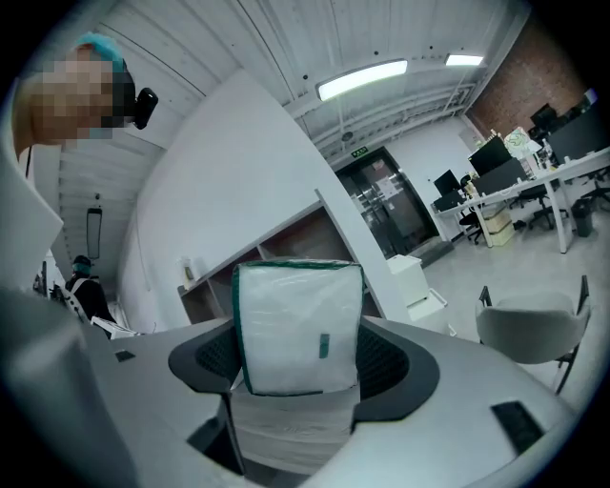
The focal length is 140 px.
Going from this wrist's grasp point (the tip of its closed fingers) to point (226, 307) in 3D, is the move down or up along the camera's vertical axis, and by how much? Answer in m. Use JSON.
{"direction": "down", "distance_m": 0.224}

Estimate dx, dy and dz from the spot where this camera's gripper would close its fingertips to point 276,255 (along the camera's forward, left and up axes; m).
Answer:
(0.437, 0.100, 0.007)

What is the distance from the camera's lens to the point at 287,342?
67mm

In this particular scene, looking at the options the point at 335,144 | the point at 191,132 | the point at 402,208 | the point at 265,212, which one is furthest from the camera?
the point at 402,208

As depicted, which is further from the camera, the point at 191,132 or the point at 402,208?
the point at 402,208

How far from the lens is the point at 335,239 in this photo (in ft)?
1.743

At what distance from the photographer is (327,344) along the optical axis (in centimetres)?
6.8

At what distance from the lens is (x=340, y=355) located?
68 mm

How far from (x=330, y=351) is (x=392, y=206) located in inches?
134.74

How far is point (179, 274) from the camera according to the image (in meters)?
0.646

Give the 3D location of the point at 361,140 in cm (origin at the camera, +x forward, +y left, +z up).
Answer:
(264.1, -124.7, 226.7)

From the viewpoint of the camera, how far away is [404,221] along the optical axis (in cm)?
271.4

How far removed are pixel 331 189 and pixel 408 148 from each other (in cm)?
365.2

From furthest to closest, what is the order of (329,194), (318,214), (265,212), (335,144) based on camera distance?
(335,144)
(265,212)
(329,194)
(318,214)

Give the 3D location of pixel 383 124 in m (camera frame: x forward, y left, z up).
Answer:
(2.322, -1.684, 2.556)

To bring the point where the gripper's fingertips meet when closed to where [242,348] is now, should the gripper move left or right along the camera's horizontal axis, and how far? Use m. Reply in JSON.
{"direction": "left", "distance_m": 0.027}

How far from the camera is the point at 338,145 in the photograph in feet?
8.052

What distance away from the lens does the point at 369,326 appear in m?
0.065

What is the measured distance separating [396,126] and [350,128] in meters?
1.464

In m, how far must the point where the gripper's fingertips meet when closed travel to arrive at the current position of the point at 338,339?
0.046

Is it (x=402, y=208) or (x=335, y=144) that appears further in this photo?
(x=402, y=208)

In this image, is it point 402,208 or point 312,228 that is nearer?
point 312,228

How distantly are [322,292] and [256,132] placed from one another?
89.4 cm

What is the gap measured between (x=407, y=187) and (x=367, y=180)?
36.14 inches

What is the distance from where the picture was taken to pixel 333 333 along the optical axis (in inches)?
2.70

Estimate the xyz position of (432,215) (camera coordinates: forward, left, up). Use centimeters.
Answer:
(245.0, -271.3, 59.7)
